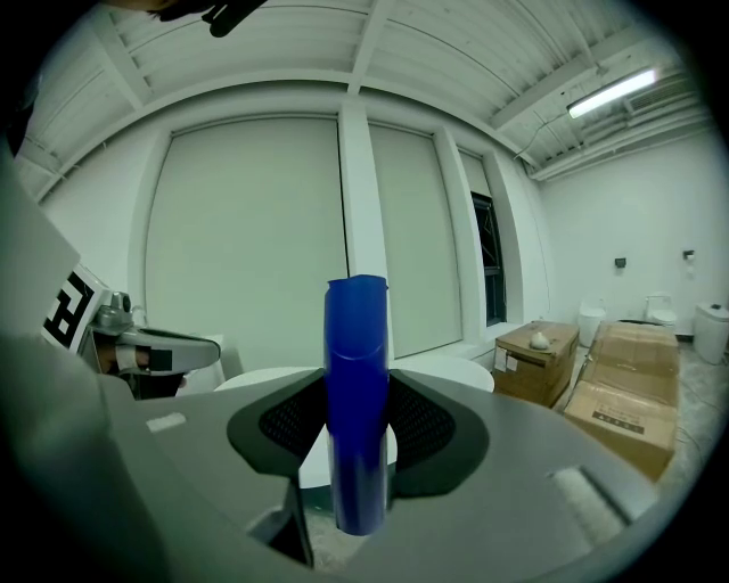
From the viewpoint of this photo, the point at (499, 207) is 1.57m away.
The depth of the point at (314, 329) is 1.10m.
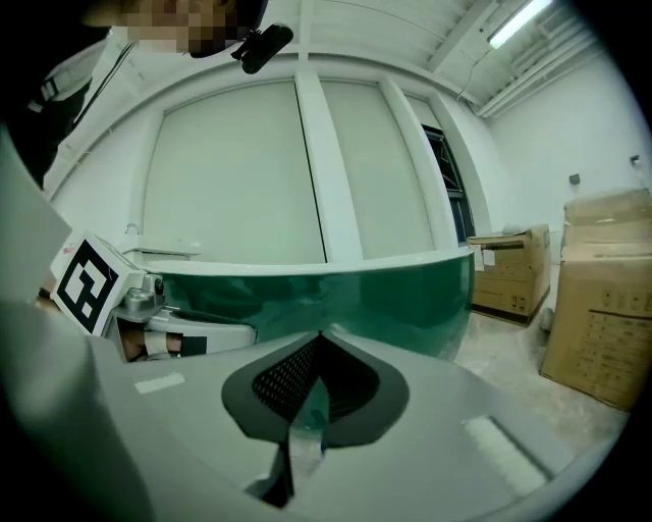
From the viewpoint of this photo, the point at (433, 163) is 1.03m away.
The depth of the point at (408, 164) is 1.19m.
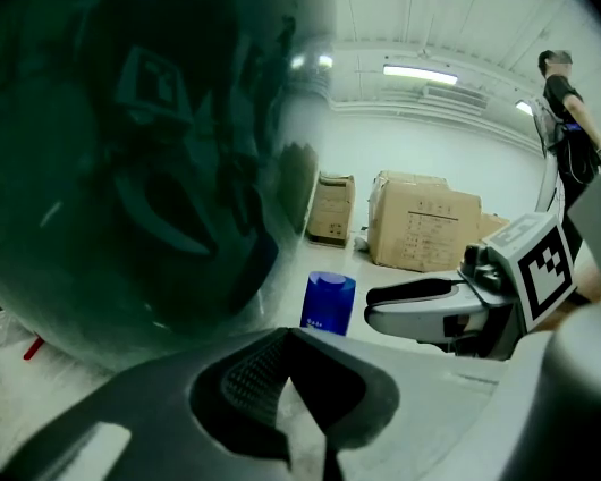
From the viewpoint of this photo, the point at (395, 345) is 0.31m away.
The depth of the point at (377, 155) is 3.07m.
